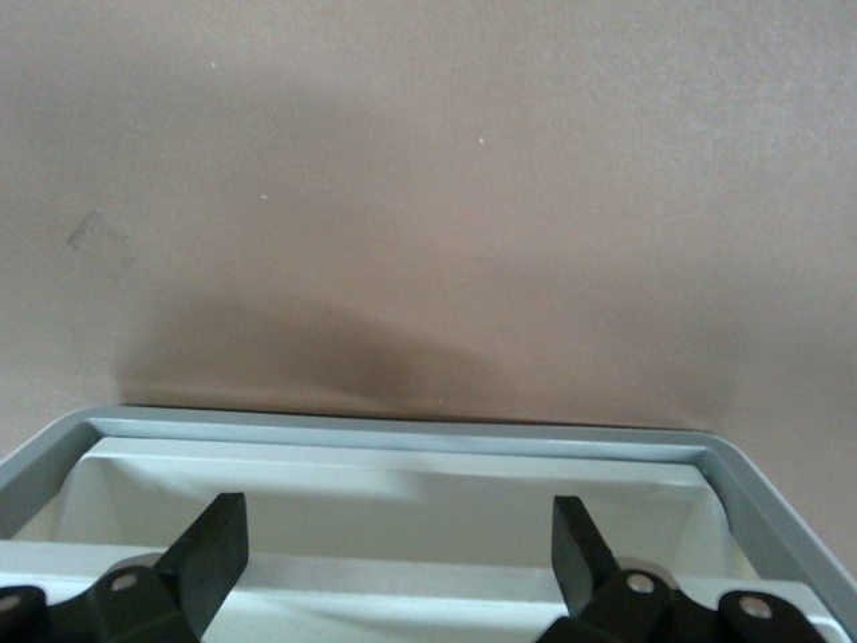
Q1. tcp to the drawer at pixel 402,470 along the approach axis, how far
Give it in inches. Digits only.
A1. 1.6

